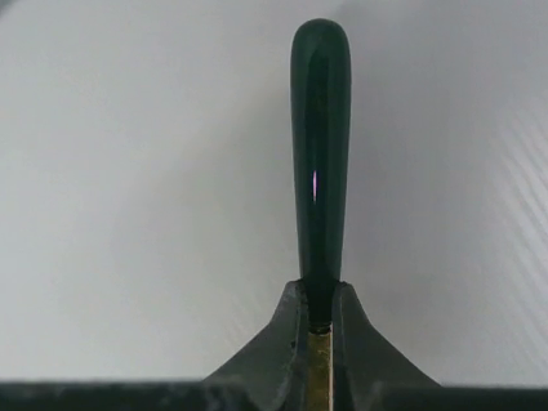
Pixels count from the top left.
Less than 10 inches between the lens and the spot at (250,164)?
Yes.
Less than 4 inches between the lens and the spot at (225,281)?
No.
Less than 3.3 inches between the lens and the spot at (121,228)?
No.
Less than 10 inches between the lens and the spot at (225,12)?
Yes.
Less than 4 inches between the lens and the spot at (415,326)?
No.
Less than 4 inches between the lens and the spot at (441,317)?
No.
